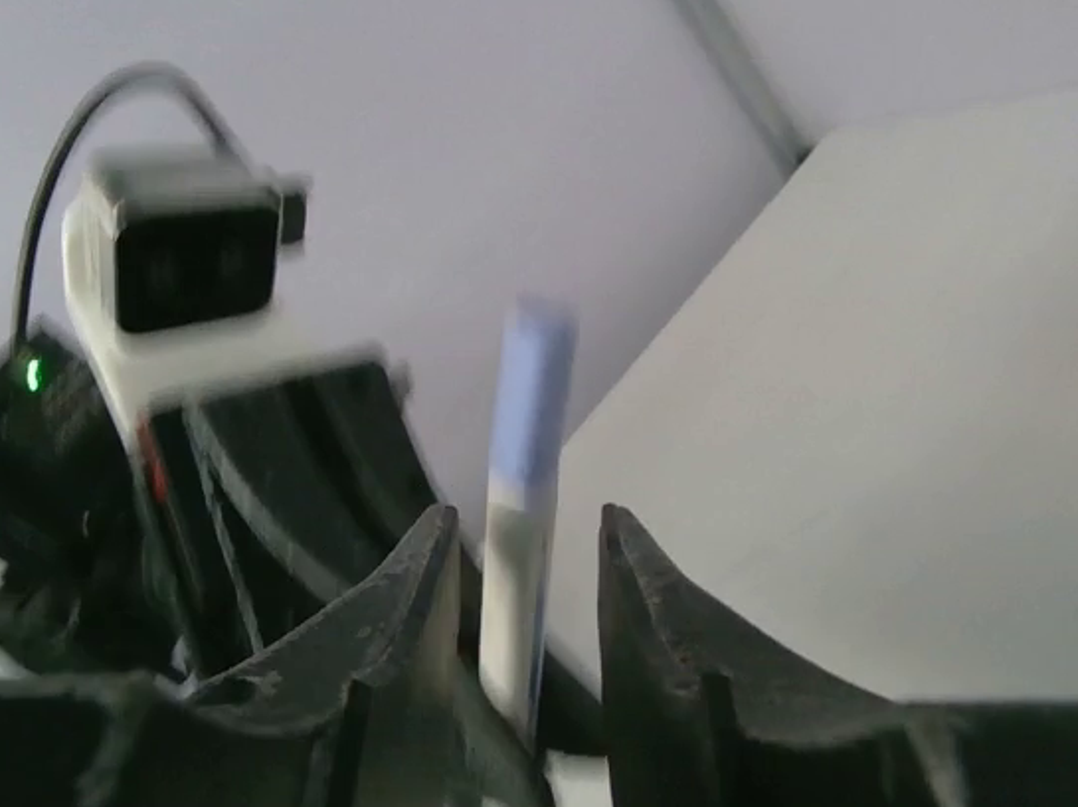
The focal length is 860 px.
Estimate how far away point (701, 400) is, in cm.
72.4
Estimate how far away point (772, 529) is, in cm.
56.5
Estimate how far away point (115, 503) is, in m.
0.266
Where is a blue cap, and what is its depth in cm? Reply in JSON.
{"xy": [535, 374], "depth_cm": 13.9}
